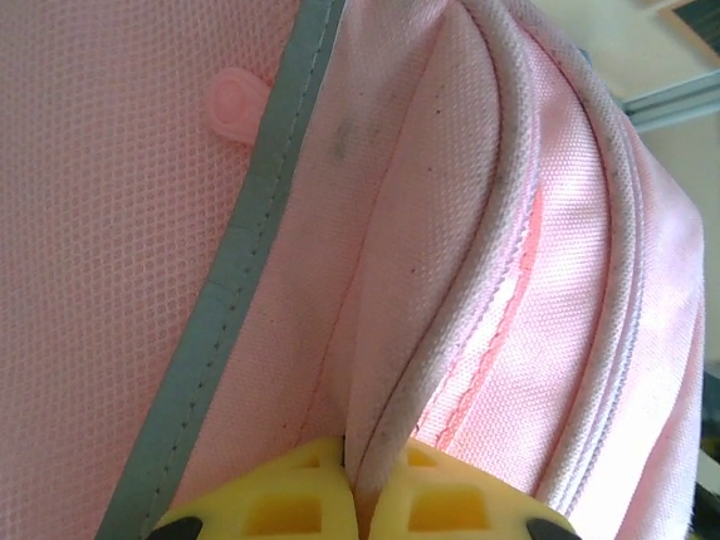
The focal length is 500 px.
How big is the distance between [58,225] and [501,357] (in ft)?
0.310

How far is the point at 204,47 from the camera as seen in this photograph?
98mm

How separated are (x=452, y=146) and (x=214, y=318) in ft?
0.183

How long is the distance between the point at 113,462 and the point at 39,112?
2.78 inches

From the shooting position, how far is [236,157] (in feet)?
0.326

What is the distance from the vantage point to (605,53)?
600 mm

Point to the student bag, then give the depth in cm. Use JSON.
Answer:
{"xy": [99, 231], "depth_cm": 9.7}

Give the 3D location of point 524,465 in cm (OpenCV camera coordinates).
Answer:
(3.6, 4.3, 10.8)

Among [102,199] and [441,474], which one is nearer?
[441,474]

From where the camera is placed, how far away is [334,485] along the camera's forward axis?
7.1 centimetres

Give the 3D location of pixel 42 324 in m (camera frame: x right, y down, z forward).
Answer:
(-0.063, 0.011, 0.096)

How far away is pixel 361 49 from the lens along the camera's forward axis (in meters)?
0.096

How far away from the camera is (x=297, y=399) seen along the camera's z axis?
0.334 ft

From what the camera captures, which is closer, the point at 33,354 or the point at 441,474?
the point at 441,474

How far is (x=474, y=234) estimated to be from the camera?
81mm

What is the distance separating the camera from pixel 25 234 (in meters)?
0.096

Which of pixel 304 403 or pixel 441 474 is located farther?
pixel 304 403
